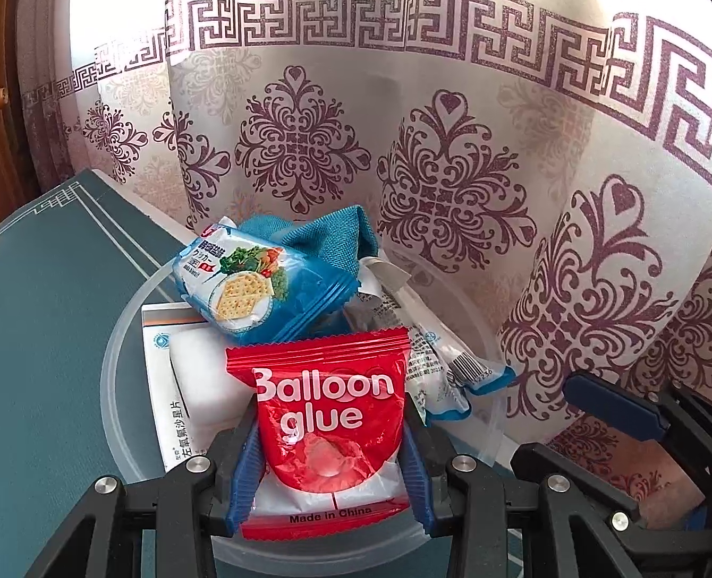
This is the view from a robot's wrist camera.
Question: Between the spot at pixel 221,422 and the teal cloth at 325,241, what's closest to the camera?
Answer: The spot at pixel 221,422.

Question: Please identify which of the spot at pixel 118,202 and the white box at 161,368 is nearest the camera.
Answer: The white box at 161,368.

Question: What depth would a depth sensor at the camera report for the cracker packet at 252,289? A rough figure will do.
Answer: 5 in.

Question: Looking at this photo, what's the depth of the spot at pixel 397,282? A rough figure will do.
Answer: 7 in.

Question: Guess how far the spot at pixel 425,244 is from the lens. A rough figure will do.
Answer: 9 in.

